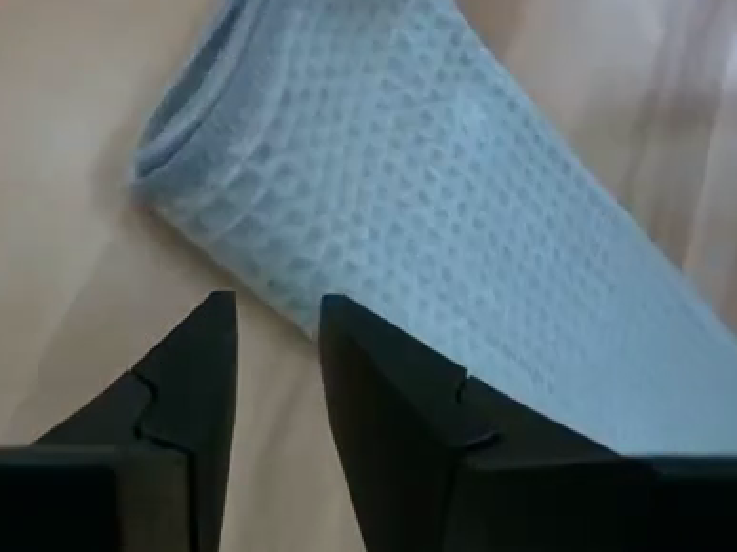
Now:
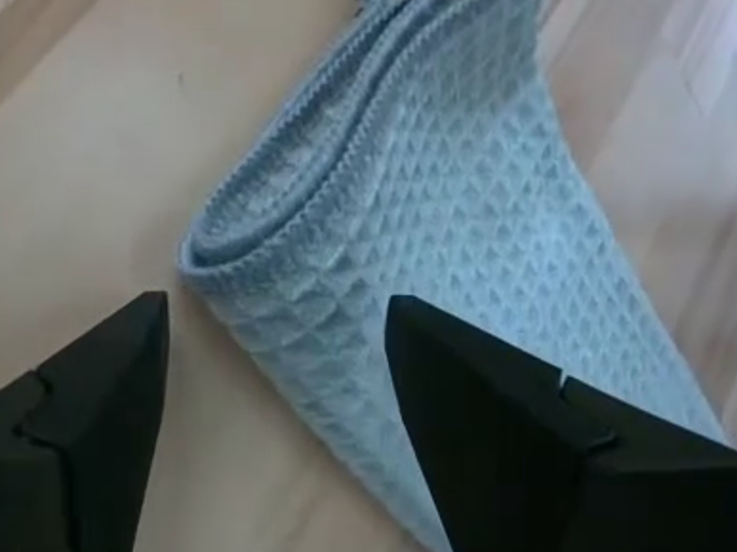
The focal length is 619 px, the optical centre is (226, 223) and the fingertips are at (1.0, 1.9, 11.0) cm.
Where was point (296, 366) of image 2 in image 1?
[246, 249]
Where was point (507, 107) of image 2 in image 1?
[407, 4]
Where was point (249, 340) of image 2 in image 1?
[199, 234]
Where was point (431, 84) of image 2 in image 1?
out of view
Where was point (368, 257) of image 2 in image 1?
[289, 144]
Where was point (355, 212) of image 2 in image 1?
[264, 104]
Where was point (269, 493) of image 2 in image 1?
[252, 386]
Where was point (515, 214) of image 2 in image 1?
[434, 100]
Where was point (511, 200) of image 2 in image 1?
[427, 88]
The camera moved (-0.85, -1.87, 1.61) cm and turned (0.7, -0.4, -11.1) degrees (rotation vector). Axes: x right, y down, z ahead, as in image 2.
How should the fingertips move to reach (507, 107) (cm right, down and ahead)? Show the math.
In image 1: (407, 4)
Lens distortion: small
Corrected for the turn = (407, 4) rotated by (-0.7, 0.4, 11.1) degrees = (449, 51)
Shift in x = 449 - 507 = -58 px
Pixels from centre = 449 - 226 = 223 px
Depth = (focal length · move right - pixels from centre · move ahead) / shift = (619 · (-0.85) - 223 · 1.61) / (-58) = (-526.15 - 359.03) / (-58) = -885.18 / (-58) = 15.3 cm
Right of the camera = (x - centre x) · depth / focal length = (507 - 226) · 15.3 / 619 = 6.9 cm
Down from the camera = (y - centre y) · depth / focal length = (107 - 223) · 15.3 / 619 = -2.9 cm
From the fingertips = (right, down, depth) - fingertips = (6.9, -2.9, 15.3) - (1.0, 1.9, 11.0) = (5.9, -4.8, 4.3) cm
Between the fingers? no
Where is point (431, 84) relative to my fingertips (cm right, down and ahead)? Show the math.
In image 1: out of view, so can't triangulate
Estimated depth ≈ 14.3 cm
Right of the camera = (x - centre x) · depth / focal length = (431 - 226) · 14.3 / 619 = 4.7 cm
Down from the camera = (y - centre y) · depth / focal length = (84 - 223) · 14.3 / 619 = -3.2 cm
From the fingertips = (right, down, depth) - fingertips = (4.7, -3.2, 14.3) - (1.0, 1.9, 11.0) = (3.7, -5.1, 3.3) cm
Between the fingers? no
